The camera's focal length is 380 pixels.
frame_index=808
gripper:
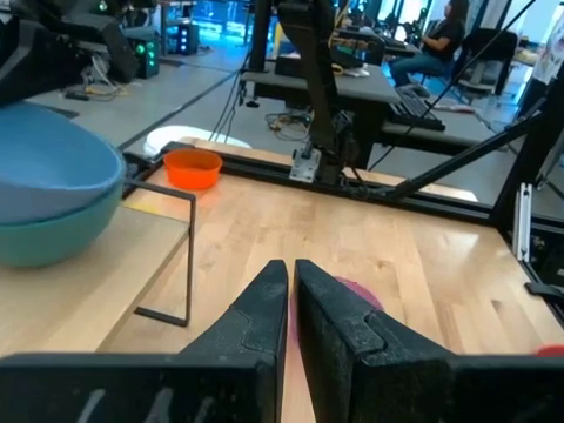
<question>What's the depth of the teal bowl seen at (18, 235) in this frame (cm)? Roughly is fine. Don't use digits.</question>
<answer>twenty-four centimetres</answer>
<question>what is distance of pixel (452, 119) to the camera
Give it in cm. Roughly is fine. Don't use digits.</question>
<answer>one hundred twenty-nine centimetres</answer>
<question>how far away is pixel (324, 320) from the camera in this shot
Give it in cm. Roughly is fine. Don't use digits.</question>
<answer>seven centimetres</answer>
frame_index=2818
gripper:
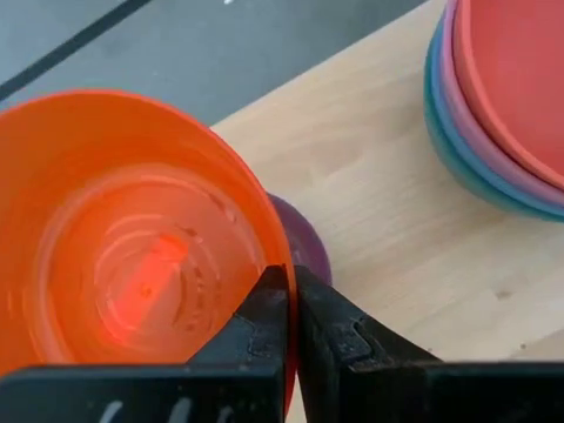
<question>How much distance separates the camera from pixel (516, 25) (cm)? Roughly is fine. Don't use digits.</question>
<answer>eighteen centimetres</answer>
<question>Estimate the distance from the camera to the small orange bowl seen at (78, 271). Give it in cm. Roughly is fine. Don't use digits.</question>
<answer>fourteen centimetres</answer>
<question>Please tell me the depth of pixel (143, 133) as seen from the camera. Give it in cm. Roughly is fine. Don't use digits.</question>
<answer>twelve centimetres</answer>
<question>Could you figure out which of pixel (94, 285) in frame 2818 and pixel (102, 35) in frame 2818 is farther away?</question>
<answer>pixel (102, 35) in frame 2818</answer>
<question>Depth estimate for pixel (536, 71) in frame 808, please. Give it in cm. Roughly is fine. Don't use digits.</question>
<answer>four hundred seventy centimetres</answer>
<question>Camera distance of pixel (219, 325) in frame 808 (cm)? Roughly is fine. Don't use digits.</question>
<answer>seven centimetres</answer>
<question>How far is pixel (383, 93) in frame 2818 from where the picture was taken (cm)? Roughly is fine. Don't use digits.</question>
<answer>twenty-eight centimetres</answer>
